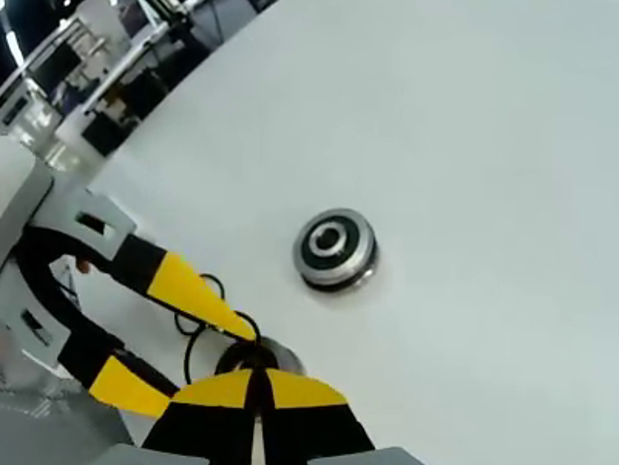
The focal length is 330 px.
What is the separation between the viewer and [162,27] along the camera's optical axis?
20.67 inches

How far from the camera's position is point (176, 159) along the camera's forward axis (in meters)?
0.347

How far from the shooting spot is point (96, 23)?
3.416m

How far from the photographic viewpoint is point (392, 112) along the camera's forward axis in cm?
22.4

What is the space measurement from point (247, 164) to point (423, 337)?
200mm

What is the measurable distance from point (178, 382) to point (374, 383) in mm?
116

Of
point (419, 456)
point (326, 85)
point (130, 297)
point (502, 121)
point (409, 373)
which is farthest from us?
point (326, 85)

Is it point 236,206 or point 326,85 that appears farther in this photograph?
point 326,85

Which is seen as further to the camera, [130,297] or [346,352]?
[130,297]

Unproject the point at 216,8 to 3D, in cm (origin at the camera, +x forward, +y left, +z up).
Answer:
(166.6, 54.5, 143.5)

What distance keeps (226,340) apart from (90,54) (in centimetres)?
434.8

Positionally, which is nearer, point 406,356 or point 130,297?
point 406,356

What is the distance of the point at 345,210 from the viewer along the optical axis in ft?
0.544

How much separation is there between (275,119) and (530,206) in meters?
0.231

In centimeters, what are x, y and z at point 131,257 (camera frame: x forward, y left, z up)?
(12.0, 7.2, -1.1)

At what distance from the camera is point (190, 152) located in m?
0.340

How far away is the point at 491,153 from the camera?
0.164 metres

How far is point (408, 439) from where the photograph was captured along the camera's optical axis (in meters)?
0.108

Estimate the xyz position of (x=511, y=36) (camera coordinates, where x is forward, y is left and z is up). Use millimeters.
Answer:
(210, -189, 165)

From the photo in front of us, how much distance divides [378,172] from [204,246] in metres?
0.134

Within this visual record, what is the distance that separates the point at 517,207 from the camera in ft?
0.462

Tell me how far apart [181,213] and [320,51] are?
24.7cm

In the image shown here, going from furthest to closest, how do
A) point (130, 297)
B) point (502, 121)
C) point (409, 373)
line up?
point (130, 297) > point (502, 121) > point (409, 373)
